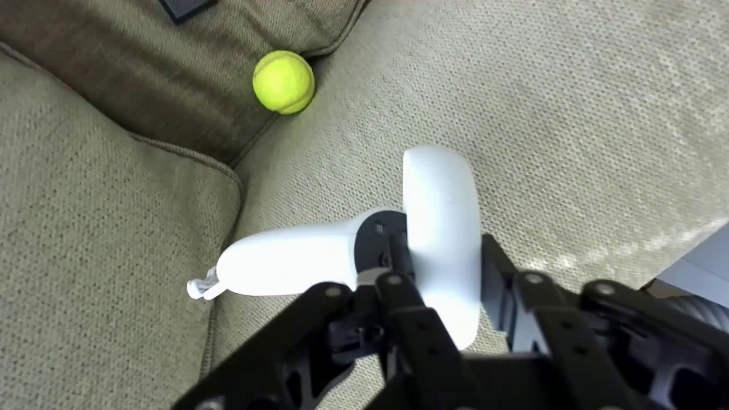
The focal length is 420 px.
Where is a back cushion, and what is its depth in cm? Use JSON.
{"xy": [109, 228], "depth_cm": 28.8}
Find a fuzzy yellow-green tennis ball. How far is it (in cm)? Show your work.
Position in the image: (283, 82)
Opposite edges: (284, 50), (284, 114)
Apparent size = 114 - 50 = 64 px
True size: about 6.2 cm
Distance from the camera = focal length * true size / apparent size = 420 * 6.2 / 64 = 40.7 cm
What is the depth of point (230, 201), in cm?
39.4
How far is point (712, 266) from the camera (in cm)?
50.1
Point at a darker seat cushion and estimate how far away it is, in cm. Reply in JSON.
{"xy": [182, 82], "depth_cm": 41.8}
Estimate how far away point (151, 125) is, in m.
0.425
